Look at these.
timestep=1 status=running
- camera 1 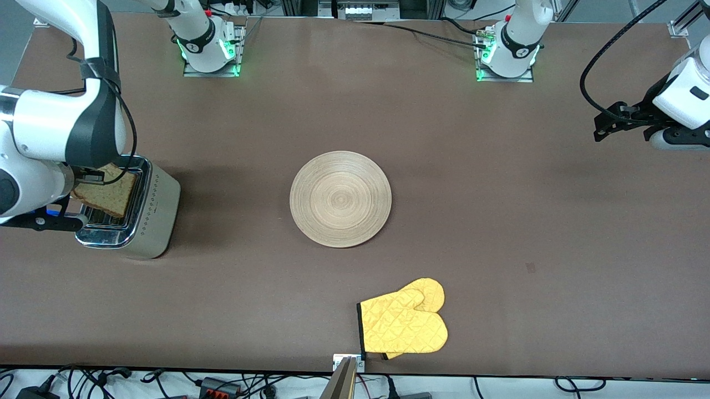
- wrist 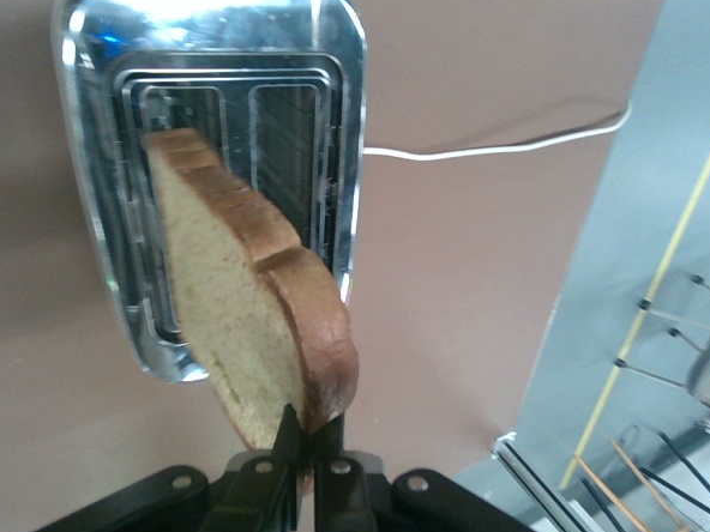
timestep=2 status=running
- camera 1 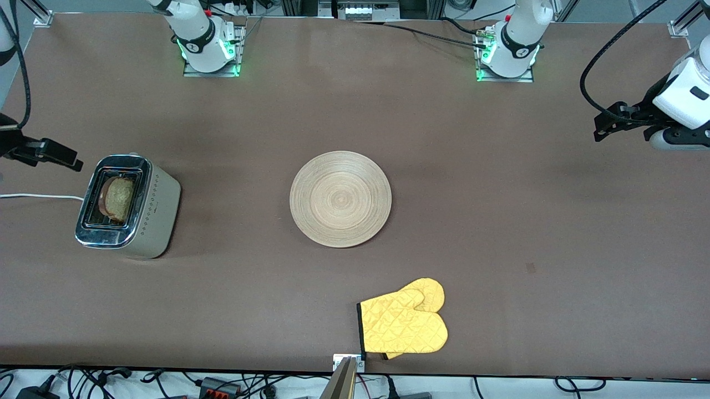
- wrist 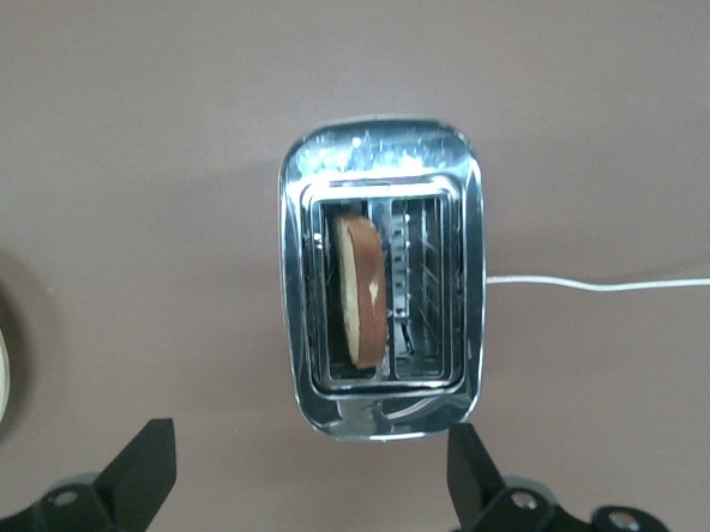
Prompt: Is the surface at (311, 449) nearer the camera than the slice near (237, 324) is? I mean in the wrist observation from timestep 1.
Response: yes

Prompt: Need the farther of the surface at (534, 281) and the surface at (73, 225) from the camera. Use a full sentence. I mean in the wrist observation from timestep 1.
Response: Depth comparison of the surface at (534, 281) and the surface at (73, 225): the farther is the surface at (534, 281).

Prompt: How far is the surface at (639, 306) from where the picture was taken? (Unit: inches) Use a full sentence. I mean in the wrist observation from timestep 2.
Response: Relative to the camera, the surface at (639, 306) sits at a depth of 21.2 in.

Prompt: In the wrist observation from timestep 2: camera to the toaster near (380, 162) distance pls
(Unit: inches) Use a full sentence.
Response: Seen from the camera, the toaster near (380, 162) lies at a depth of 13.1 in.

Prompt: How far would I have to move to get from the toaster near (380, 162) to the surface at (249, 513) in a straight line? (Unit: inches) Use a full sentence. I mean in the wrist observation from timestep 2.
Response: A straight line from the toaster near (380, 162) to the surface at (249, 513) would be 19.1 in long.

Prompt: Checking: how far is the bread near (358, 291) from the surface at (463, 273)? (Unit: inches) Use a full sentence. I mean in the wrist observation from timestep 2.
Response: A string stretched from the bread near (358, 291) to the surface at (463, 273) would measure 3.7 in.

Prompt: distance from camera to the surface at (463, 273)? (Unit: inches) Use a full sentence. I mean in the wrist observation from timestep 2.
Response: The surface at (463, 273) appears at a camera distance of 13.8 in.

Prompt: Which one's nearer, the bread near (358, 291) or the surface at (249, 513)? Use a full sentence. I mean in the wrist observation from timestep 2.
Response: Between the bread near (358, 291) and the surface at (249, 513), the one more in the foreground is the bread near (358, 291).

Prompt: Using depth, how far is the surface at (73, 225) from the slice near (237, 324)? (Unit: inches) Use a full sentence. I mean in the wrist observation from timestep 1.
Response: The distance separating the surface at (73, 225) and the slice near (237, 324) is roughly 12.1 in.

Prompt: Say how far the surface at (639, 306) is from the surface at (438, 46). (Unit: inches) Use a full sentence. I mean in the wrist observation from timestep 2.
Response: The surface at (639, 306) and the surface at (438, 46) sit about 14.7 in from each other.

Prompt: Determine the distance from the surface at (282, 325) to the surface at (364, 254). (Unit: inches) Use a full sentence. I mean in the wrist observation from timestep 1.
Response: The Euclidean distance from the surface at (282, 325) to the surface at (364, 254) measures 17.0 in.

